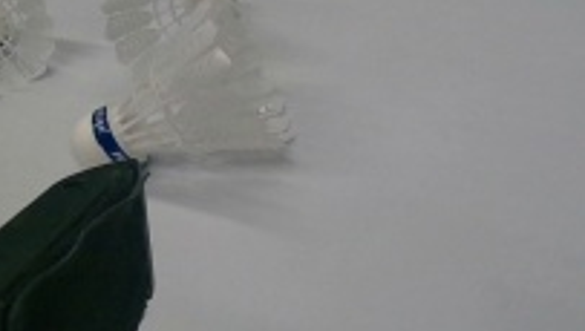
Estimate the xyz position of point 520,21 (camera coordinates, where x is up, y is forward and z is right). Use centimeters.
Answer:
(6.9, 28.7, 10.9)

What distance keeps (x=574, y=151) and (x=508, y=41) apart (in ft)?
0.260

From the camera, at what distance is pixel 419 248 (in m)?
0.195

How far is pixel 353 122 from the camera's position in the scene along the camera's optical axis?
250 millimetres

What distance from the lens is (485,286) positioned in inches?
7.08

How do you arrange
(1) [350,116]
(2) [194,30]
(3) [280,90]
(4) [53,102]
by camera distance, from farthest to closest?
(4) [53,102] > (3) [280,90] > (1) [350,116] > (2) [194,30]

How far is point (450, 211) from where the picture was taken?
8.05 inches

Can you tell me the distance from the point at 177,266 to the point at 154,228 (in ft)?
0.073

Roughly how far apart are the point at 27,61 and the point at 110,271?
10.92 inches

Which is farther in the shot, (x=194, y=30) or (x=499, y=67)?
(x=499, y=67)

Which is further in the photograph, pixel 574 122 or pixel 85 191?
pixel 574 122

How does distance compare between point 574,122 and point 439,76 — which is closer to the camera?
point 574,122

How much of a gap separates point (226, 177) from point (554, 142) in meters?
0.122

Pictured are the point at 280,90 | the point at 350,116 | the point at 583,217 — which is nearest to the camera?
the point at 583,217

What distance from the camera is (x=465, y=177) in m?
0.216

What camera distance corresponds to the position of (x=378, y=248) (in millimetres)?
199

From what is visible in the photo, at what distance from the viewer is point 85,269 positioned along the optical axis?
0.245 ft

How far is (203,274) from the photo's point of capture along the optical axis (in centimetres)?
20.5

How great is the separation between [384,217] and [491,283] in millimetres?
43

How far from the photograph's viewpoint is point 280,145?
235mm

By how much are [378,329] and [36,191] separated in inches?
5.91

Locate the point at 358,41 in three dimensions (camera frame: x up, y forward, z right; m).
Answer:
(0.060, 0.298, 0.032)

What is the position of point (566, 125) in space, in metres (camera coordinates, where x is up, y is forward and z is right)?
(0.015, 0.225, 0.103)
